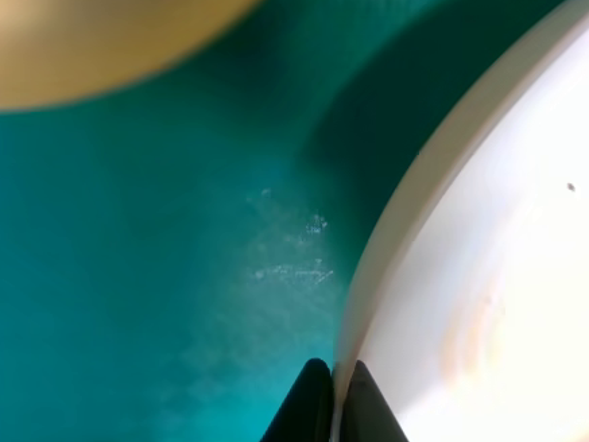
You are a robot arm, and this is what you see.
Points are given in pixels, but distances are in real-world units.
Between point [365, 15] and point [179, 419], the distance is 0.16 metres.
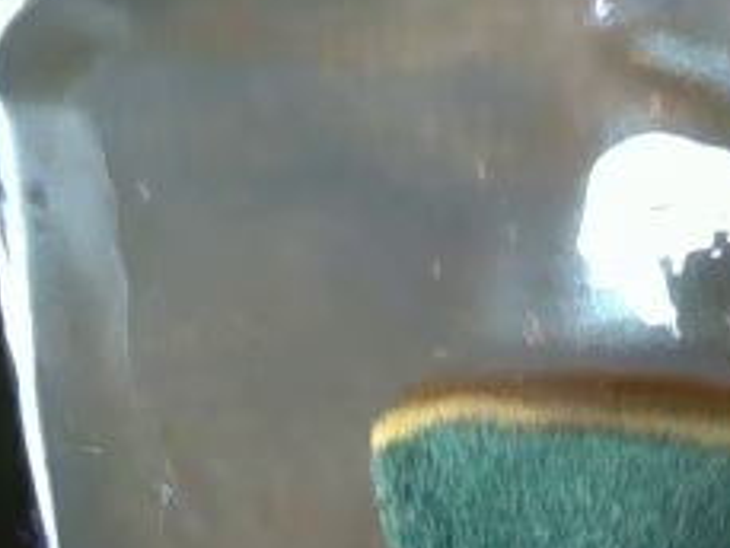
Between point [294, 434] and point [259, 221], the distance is 0.03 metres.
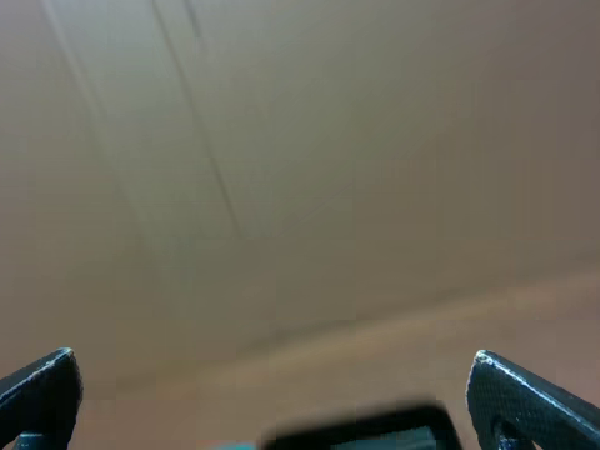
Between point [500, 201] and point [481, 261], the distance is 0.10 metres.
